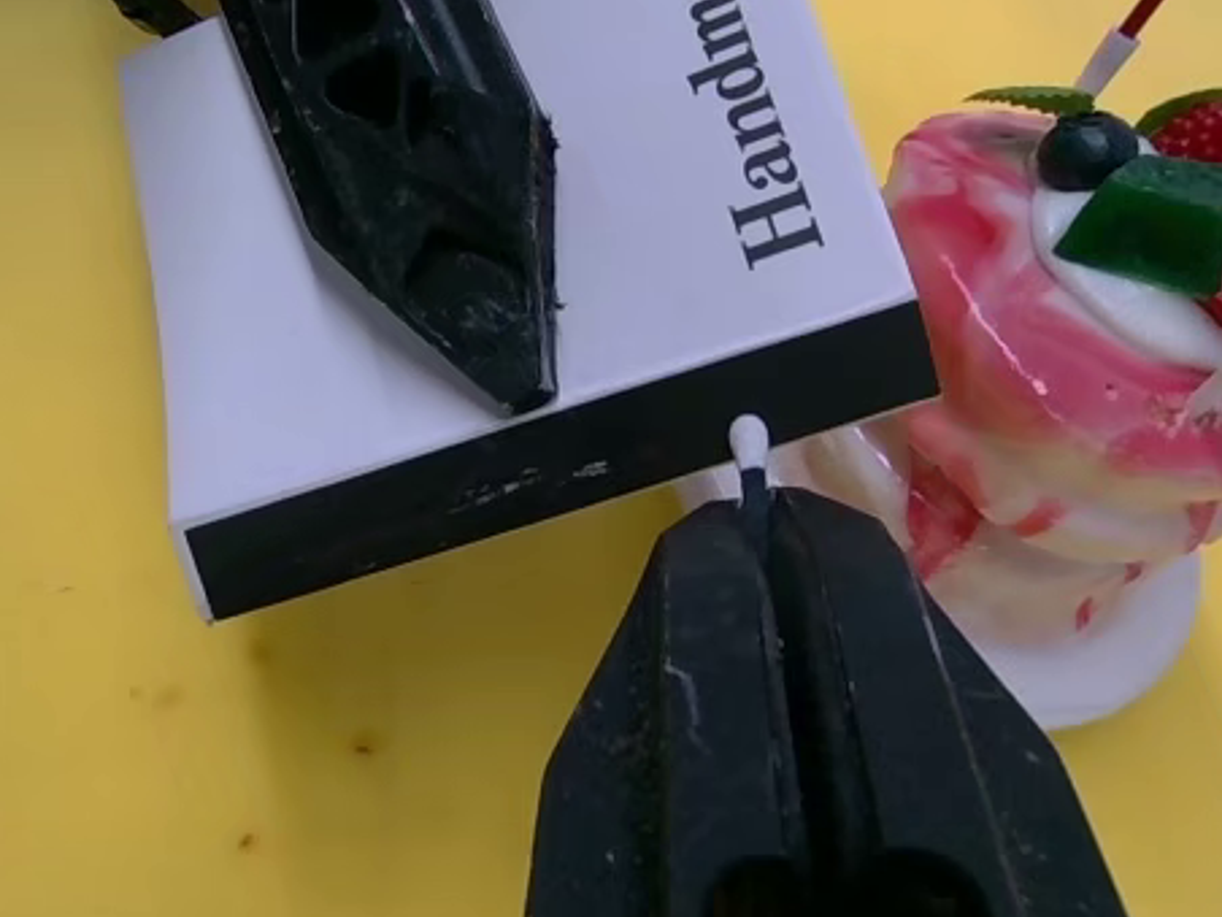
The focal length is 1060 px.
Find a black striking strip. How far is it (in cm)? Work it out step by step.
Location: (552, 463)
Edges: (200, 576), (925, 347)
Size in the image = sqrt((925 - 200)^2 + (576 - 347)^2) = 760 px
Physical size ≈ 7.8 cm
Depth = focal length * physical size / size in the image = 1060 * 7.8 / 760 = 10.9 cm
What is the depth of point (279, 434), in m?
0.109
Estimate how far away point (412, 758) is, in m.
0.157
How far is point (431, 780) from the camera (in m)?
0.156
